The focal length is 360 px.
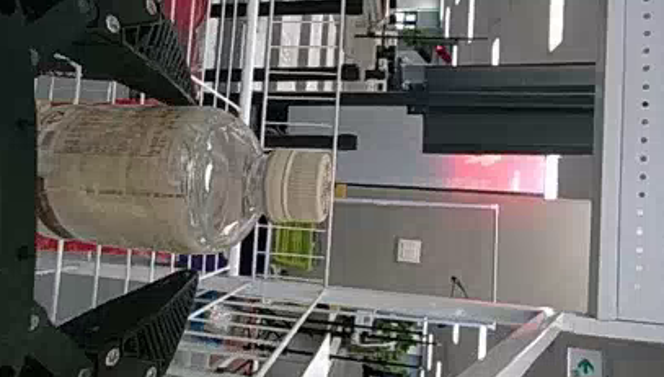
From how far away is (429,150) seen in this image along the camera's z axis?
1.351 metres

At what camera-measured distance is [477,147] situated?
1283 millimetres

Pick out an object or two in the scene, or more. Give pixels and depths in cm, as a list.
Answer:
- bottle (146, 177): 12.7 cm

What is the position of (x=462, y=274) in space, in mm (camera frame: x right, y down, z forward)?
(683, 453, 1849)

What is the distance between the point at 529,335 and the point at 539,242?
5.932 ft

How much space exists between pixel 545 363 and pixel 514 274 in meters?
1.457

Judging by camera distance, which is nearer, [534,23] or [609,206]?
[609,206]

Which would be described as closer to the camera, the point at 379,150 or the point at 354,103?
the point at 354,103

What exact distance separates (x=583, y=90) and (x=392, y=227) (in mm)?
1070

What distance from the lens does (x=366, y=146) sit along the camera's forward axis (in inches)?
80.37

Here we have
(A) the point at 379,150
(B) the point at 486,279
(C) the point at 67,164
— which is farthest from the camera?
(A) the point at 379,150

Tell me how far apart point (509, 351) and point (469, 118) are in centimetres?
116.7

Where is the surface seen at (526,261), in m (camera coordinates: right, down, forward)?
(0.992, 0.375, 1.798)

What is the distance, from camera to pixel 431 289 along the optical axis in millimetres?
1873

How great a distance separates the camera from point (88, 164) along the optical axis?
13.2cm

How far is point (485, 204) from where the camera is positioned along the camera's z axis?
6.179 feet

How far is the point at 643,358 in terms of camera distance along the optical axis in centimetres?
213.4

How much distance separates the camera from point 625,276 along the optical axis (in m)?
0.304
